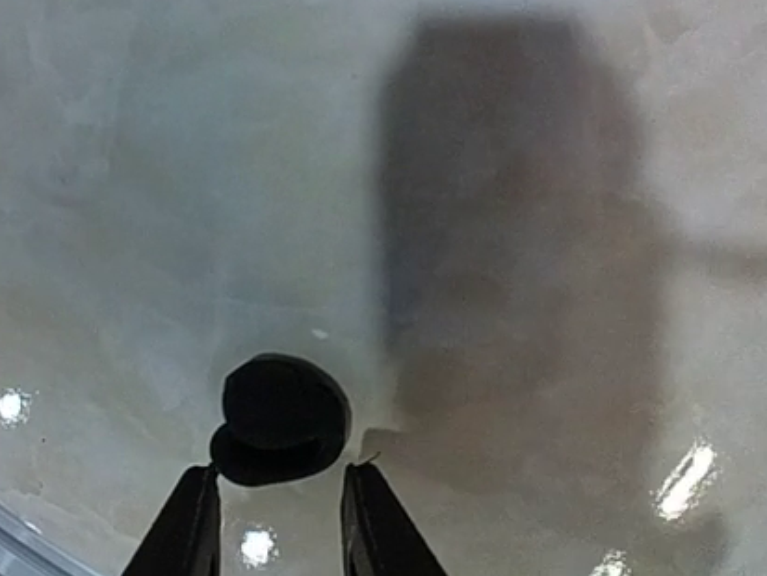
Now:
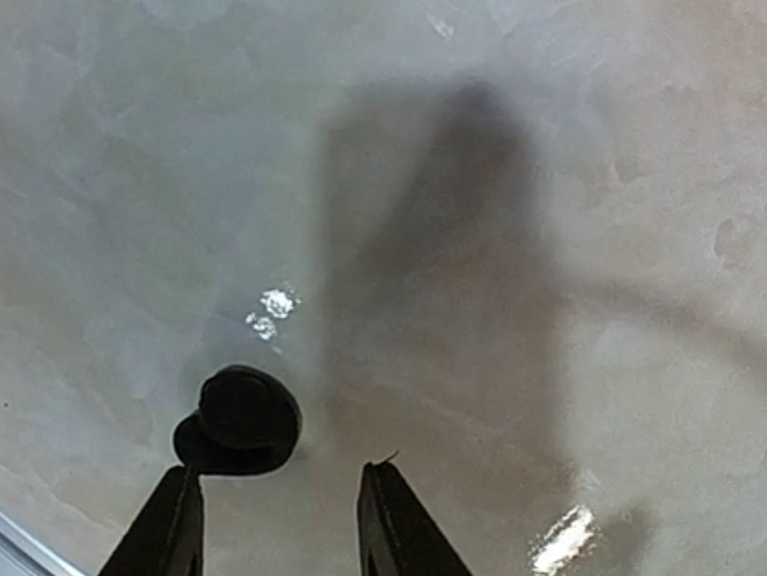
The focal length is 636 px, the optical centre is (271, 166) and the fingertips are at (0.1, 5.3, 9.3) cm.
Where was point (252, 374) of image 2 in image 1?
[286, 361]
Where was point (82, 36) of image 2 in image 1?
[31, 25]
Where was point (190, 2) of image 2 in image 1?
out of view
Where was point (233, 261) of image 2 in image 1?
[237, 235]
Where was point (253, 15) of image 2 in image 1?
out of view
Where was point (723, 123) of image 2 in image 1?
out of view
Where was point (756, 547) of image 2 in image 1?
out of view
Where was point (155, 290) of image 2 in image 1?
[161, 286]
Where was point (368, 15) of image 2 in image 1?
out of view
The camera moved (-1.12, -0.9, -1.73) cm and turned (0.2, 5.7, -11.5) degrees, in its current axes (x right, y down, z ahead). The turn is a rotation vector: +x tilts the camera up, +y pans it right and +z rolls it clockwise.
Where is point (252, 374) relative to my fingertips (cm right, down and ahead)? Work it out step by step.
In image 1: (286, 361)
Lens distortion: small
With the camera's turn undone = (286, 361) rotated by (-0.2, -5.7, 11.5) degrees = (183, 357)
Parallax in x = 183 - 252 = -69 px
Pixels from centre = 183 - 271 = -88 px
Depth = (focal length * move right - pixels from centre * move ahead) / parallax = (636 * (-1.12) - (-88) * (-1.73)) / (-69) = (-712.32 - 152.24) / (-69) = -864.56 / (-69) = 12.5 cm
Right of the camera = (x - centre x) * depth / focal length = (252 - 271) * 12.5 / 636 = -0.4 cm
Down from the camera = (y - centre y) * depth / focal length = (374 - 166) * 12.5 / 636 = 4.1 cm
Offset = (right, down, depth) - fingertips = (-0.4, 4.1, 12.5) - (0.1, 5.3, 9.3) = (-0.5, -1.2, 3.2) cm
If I closed now, would that point be between the fingertips? no
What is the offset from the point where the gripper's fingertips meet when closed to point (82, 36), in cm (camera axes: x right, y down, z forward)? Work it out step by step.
In image 1: (31, 25)
Lens distortion: large, but it mostly cancels out here
With the camera's turn undone = (31, 25) rotated by (-0.2, -5.7, 11.5) degrees = (-9, -32)
Parallax in x = -9 - 82 = -91 px
Pixels from centre = -9 - 271 = -280 px
Depth = (focal length * move right - pixels from centre * move ahead) / parallax = (636 * (-1.12) - (-280) * (-1.73)) / (-91) = (-712.32 - 484.4) / (-91) = -1196.72 / (-91) = 13.2 cm
Right of the camera ≈ -4.1 cm
Down from the camera ≈ -2.8 cm
Offset = (right, down, depth) - fingertips = (-4.1, -2.8, 13.2) - (0.1, 5.3, 9.3) = (-4.2, -8.1, 3.9) cm
If I closed now, would that point be between the fingertips? no
